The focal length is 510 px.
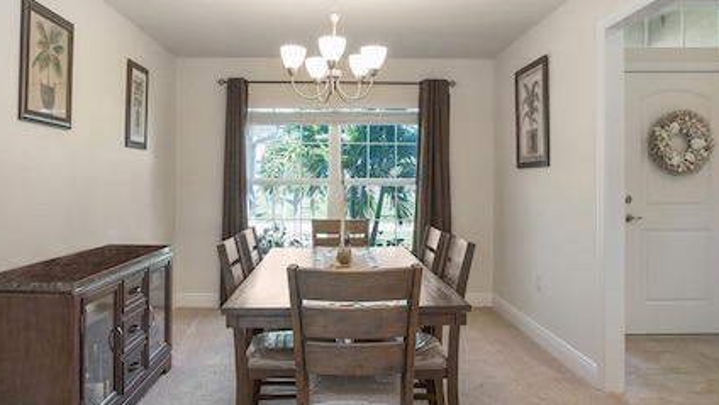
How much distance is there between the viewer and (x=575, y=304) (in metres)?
3.45

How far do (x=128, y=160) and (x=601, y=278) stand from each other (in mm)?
3307

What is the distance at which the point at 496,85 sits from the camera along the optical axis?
16.6ft

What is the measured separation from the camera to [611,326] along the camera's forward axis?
3078mm

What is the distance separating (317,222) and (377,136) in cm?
154

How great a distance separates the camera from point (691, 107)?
4.11 meters

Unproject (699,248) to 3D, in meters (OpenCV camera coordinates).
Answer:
(2.63, 0.35, 4.15)

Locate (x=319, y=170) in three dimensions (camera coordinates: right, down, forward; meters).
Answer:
(-0.41, -0.32, 5.09)

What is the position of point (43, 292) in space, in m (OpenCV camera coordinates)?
(-1.27, 0.36, 2.01)

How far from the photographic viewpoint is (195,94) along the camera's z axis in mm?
4913

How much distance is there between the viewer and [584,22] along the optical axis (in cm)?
328

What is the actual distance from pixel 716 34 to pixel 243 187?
4150 mm

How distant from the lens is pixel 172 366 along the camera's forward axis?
3.30 metres

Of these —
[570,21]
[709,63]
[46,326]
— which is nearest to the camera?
[46,326]

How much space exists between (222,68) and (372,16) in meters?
1.90

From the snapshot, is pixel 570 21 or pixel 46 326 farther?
pixel 570 21

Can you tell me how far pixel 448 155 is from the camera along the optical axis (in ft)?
16.4

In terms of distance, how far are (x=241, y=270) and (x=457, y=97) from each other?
308 cm

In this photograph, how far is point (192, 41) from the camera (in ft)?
14.2

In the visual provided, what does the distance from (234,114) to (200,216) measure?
1048 mm

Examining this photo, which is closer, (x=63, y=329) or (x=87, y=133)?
(x=63, y=329)

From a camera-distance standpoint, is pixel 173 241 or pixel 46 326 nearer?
pixel 46 326

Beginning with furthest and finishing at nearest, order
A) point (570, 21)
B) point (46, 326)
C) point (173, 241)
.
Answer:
point (173, 241)
point (570, 21)
point (46, 326)
